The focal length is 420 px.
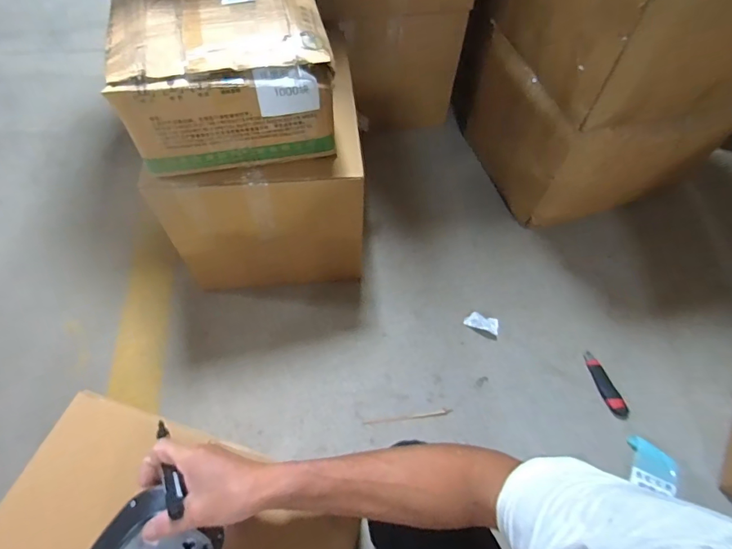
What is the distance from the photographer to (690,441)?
91.0 centimetres

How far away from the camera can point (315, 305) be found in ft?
3.784

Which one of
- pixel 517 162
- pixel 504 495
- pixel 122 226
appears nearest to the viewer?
pixel 504 495

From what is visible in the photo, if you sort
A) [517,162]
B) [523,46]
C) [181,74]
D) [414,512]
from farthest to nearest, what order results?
[517,162], [523,46], [181,74], [414,512]

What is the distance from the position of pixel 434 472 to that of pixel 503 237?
906 mm

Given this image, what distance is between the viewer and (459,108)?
144.5 cm

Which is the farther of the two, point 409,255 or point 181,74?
point 409,255

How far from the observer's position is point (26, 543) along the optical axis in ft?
1.635

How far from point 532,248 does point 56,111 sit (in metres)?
1.671

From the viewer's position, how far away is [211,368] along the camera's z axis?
102.3cm

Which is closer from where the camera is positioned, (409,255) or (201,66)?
(201,66)

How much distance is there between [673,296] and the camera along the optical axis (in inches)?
47.73

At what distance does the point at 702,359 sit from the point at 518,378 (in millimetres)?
425

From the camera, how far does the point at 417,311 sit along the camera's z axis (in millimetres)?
1131

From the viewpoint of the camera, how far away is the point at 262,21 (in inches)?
27.72

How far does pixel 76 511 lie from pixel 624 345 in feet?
3.711

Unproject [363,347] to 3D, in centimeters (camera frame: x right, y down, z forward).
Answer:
(-0.6, 18.5, 107.2)

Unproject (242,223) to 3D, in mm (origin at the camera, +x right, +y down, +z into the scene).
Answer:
(-268, -111, 917)

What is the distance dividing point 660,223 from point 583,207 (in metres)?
0.222

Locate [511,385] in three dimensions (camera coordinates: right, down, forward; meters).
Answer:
(0.354, 0.269, 1.029)

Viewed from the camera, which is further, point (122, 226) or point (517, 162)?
point (122, 226)

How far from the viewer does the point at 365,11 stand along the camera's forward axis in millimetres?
1101

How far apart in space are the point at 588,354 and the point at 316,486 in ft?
2.843
